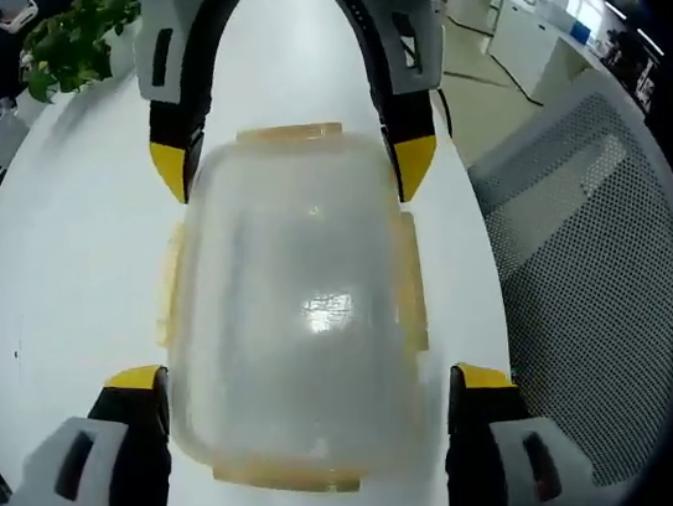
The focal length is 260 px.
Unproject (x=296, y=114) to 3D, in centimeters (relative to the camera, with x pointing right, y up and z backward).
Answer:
(-4.0, 14.3, -24.3)

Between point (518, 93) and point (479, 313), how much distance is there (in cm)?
259.6

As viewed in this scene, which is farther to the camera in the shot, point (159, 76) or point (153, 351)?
point (153, 351)

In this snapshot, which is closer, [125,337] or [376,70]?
[376,70]

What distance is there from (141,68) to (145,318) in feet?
0.603

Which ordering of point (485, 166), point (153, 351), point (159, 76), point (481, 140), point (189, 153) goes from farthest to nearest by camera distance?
1. point (481, 140)
2. point (485, 166)
3. point (153, 351)
4. point (189, 153)
5. point (159, 76)

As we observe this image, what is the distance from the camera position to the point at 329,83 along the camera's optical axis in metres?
0.265

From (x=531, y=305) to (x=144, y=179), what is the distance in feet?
1.319

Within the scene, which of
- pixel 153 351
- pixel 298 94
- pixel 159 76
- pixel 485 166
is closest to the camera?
pixel 159 76

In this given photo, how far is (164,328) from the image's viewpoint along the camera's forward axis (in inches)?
6.56

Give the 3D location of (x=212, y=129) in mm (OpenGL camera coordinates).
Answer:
(-134, 135, -242)

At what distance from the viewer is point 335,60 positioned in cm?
28.7

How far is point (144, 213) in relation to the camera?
20.4cm

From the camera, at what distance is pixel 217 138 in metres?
0.236

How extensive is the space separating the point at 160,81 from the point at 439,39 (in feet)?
0.374

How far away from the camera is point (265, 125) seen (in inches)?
9.42

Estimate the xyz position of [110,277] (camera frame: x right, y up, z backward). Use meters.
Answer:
(-0.214, -0.025, -0.181)

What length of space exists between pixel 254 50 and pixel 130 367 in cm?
45.4

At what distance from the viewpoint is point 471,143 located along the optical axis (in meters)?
1.349

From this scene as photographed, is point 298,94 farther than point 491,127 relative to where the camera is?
No

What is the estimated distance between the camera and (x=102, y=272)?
7.21 inches

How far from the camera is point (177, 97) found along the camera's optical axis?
0.081 metres

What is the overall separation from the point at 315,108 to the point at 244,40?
0.283 m
